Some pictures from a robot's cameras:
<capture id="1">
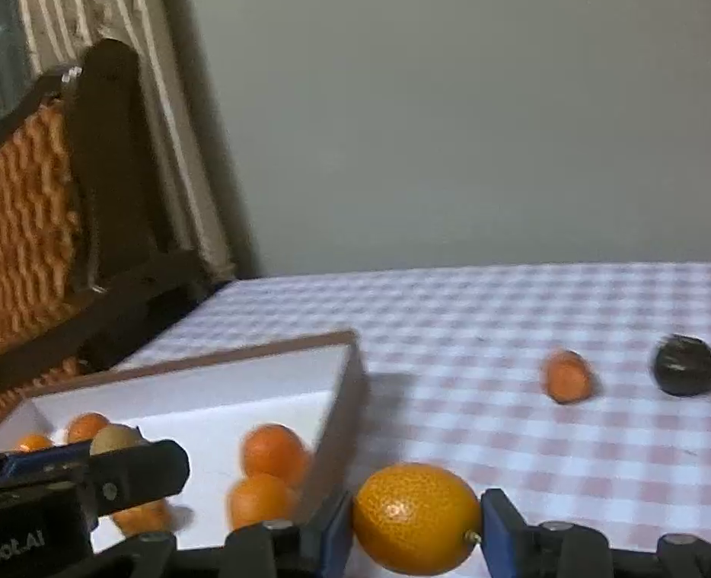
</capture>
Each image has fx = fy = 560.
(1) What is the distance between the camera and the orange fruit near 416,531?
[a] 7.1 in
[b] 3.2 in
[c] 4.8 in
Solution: c
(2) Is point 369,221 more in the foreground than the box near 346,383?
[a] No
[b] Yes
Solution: a
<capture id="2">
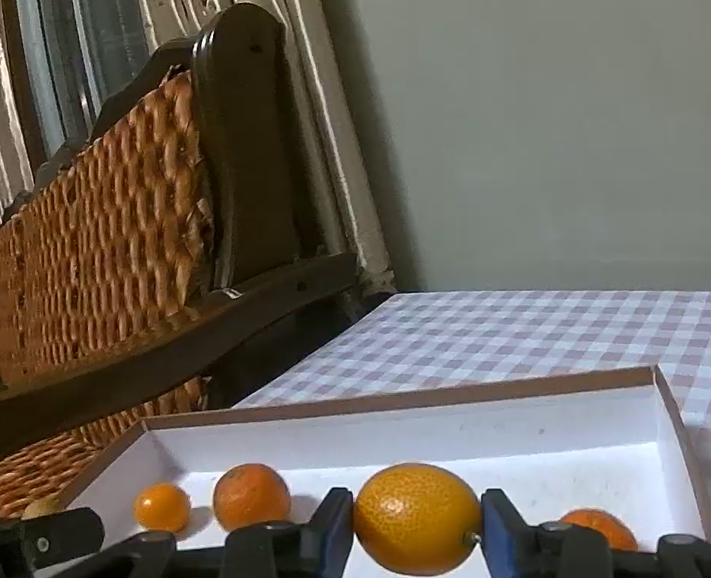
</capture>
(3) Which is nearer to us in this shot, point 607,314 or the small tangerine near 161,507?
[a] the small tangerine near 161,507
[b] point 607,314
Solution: a
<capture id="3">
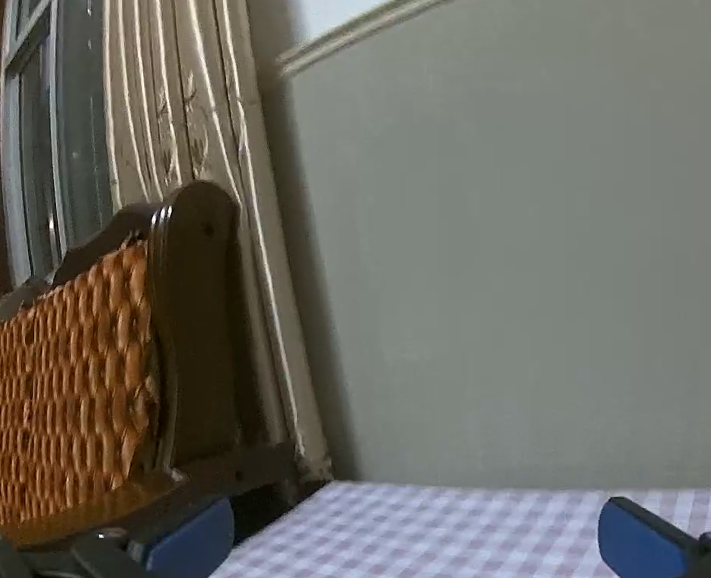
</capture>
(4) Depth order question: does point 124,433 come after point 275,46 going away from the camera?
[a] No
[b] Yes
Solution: a
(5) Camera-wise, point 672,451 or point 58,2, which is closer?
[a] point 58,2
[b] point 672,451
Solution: b
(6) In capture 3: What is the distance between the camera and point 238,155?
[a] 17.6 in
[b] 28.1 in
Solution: b
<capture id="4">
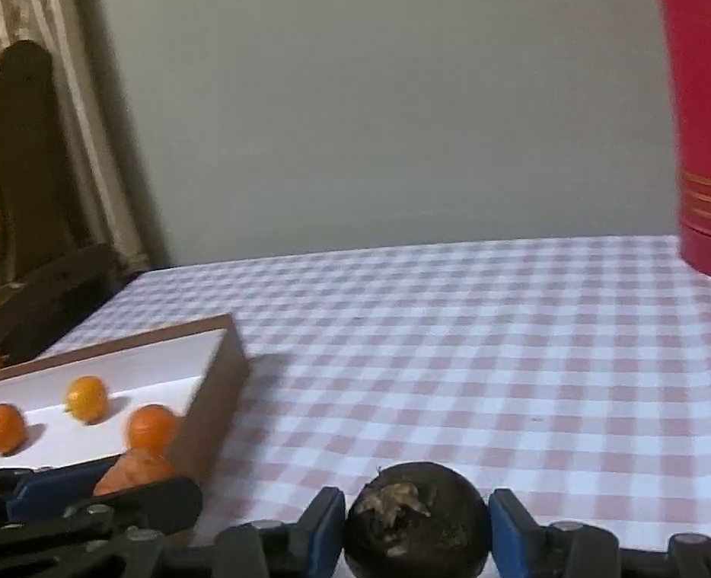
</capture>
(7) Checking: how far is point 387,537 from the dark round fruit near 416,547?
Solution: 0.3 in
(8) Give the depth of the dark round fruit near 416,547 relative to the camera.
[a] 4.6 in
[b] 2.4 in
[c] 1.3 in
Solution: a
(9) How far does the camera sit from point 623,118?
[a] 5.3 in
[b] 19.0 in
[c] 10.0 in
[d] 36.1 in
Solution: b
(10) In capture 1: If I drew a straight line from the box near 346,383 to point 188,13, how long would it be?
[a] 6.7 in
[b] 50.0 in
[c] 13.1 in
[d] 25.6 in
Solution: d
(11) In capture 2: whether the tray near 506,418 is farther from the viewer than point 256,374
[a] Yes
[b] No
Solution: b
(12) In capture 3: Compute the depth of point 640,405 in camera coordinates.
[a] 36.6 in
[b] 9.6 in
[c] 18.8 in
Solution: c
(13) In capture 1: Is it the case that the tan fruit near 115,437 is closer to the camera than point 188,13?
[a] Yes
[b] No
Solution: a
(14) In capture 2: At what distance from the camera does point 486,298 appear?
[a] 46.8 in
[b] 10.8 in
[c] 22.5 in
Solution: c
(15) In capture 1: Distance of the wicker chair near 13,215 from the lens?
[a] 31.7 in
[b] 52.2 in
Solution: a
